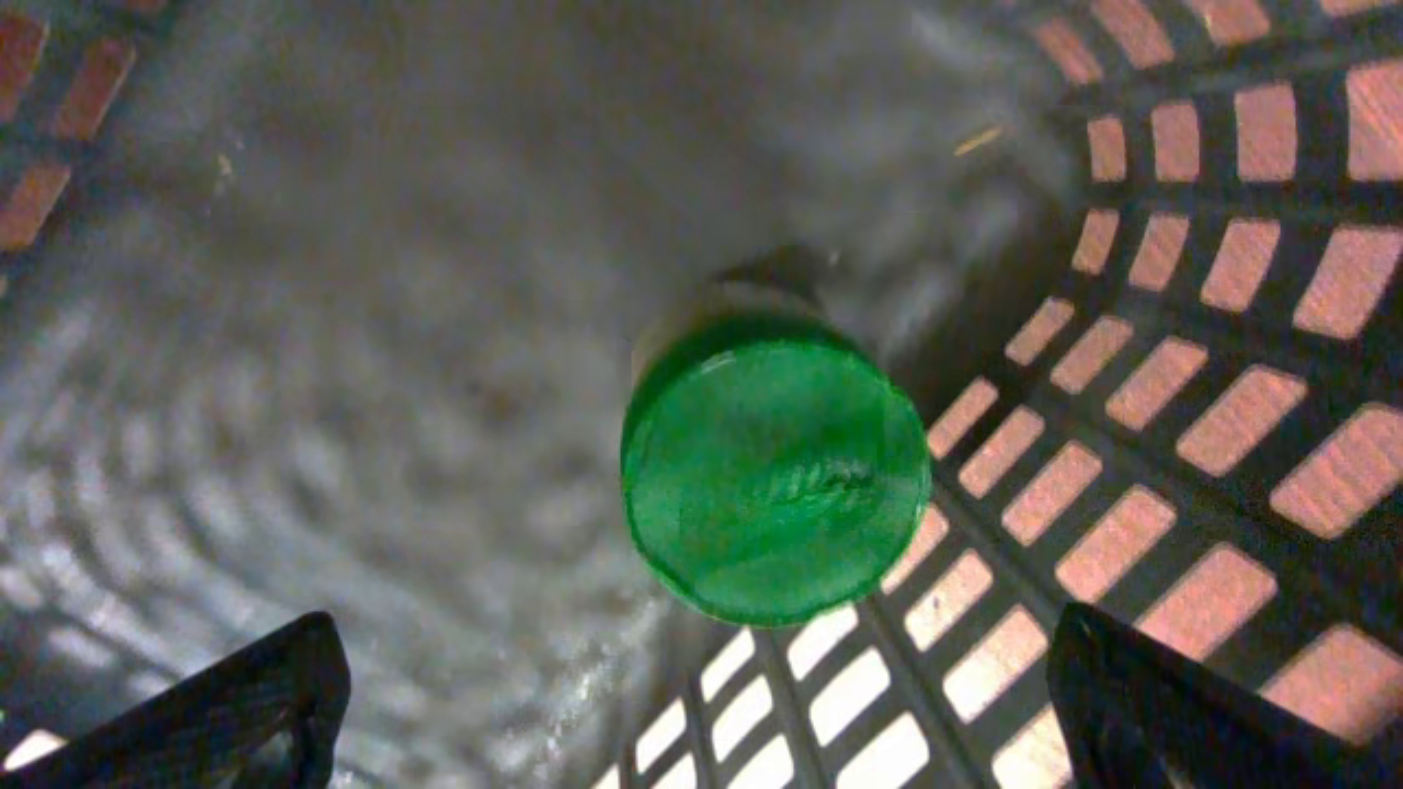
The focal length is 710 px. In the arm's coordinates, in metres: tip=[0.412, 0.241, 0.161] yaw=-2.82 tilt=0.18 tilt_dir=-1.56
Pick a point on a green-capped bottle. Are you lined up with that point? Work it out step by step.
Green-capped bottle: pixel (772, 465)
Going straight down, the gripper lands at: (685, 489)
Gap right in the image ≈ 0.017 m
Gap up in the image ≈ 0.005 m
Image right, in the arm's axes = (cos(yaw), sin(yaw)) = (cos(-2.82), sin(-2.82)) = (-0.949, -0.316)
Image up, in the arm's axes = (-sin(yaw), cos(yaw)) = (0.316, -0.949)
Move = gap right × image right + gap up × image up = 0.017 × (-0.949, -0.316) + 0.005 × (0.316, -0.949) = (-0.015, -0.010) m
New position = tip + move = (0.412, 0.241) + (-0.015, -0.010) = (0.397, 0.231) m
Length of the move = √((-0.015)² + (-0.010)²) = 0.018 m
Lined up (within 0.02 m)? 0.018 < 0.02, so yes
